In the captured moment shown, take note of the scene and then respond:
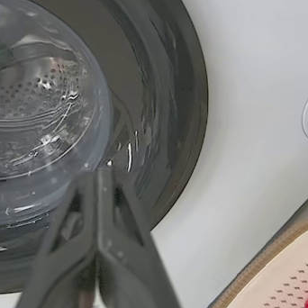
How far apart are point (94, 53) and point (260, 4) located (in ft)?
0.562

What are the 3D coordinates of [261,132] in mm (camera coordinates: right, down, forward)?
(124, -25, 540)

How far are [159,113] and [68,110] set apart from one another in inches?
4.15

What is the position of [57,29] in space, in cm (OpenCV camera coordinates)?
(-9.7, -12.4, 42.6)

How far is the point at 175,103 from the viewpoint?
467 millimetres

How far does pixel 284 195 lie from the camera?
61.4 cm

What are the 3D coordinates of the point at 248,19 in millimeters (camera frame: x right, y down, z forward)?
(94, -134, 447)

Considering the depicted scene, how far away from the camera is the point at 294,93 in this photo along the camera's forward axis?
0.516 m

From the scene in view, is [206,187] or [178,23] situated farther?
[206,187]

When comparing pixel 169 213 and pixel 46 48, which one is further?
pixel 169 213

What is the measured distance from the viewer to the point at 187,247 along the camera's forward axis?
64.0 centimetres

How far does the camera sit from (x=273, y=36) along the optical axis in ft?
1.525

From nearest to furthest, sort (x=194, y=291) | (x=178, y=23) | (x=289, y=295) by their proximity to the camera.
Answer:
(x=178, y=23), (x=289, y=295), (x=194, y=291)

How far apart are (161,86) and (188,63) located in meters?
0.037

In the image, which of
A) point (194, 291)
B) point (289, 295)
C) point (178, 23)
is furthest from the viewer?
point (194, 291)

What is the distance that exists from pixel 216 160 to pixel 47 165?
0.673ft

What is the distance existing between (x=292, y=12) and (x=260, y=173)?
20.8 cm

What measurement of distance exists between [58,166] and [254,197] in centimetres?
25.8

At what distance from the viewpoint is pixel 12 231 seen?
0.546 metres

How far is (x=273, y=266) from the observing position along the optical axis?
52.2 centimetres

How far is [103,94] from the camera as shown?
1.541 feet

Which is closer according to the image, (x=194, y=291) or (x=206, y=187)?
(x=206, y=187)

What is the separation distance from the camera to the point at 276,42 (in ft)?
1.546
